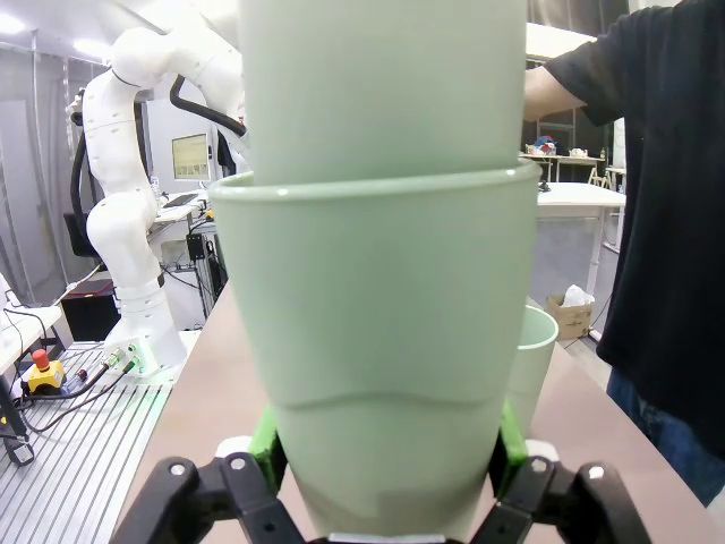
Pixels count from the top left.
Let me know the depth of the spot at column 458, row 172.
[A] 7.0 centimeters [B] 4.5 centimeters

A

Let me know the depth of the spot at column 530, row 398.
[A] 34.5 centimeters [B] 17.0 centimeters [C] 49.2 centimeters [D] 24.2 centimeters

A

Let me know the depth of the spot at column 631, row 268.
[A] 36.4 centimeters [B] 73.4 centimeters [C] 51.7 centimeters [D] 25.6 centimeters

C

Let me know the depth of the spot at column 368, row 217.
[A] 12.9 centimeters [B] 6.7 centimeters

B

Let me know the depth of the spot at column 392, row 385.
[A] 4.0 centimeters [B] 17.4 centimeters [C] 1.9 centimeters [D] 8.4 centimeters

D

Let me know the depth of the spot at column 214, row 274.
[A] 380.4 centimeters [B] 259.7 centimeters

B

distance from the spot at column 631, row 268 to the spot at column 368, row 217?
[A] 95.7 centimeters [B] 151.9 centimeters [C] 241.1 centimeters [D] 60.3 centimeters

D

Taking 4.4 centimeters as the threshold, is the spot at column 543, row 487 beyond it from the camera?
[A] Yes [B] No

A

